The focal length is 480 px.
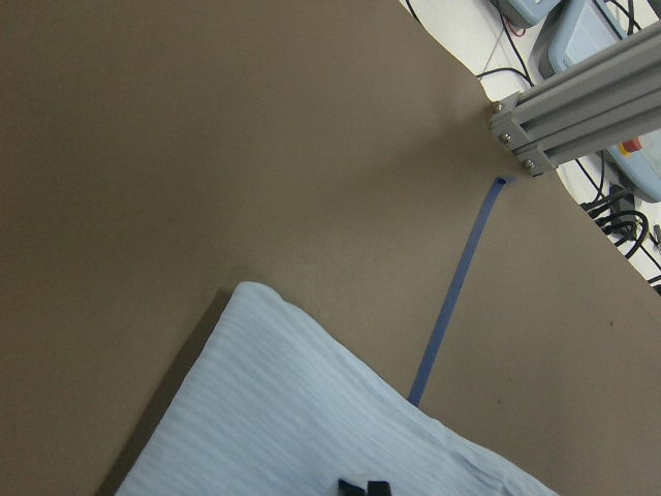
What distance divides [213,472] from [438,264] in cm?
20.0

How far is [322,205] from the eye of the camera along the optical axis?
30.1 centimetres

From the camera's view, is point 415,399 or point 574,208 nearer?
point 415,399

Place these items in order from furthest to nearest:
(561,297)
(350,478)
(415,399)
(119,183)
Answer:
(561,297) → (415,399) → (350,478) → (119,183)

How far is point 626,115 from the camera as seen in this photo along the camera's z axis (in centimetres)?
33.4

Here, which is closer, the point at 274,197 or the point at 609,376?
the point at 274,197

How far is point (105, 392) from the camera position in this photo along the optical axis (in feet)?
0.714

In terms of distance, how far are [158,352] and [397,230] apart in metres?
0.173

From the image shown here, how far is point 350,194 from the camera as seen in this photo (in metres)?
0.315

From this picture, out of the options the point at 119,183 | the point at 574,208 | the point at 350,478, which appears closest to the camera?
the point at 119,183

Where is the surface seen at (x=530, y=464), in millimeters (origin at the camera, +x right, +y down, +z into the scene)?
(149, 160, 359)

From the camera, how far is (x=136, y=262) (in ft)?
0.774

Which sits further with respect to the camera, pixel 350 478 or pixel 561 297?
pixel 561 297

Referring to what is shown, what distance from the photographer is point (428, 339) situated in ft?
1.073

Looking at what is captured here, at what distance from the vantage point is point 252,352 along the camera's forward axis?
0.844 ft

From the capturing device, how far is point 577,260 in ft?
1.449

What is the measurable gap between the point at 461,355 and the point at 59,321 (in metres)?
0.252

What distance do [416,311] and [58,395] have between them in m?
0.214

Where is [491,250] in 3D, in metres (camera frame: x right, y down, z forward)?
(0.126, 0.000, 0.379)

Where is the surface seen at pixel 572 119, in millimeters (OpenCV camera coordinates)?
(179, -97, 355)

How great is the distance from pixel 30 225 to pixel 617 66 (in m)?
0.354

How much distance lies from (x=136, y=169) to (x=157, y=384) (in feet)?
0.353

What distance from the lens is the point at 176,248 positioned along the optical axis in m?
0.247
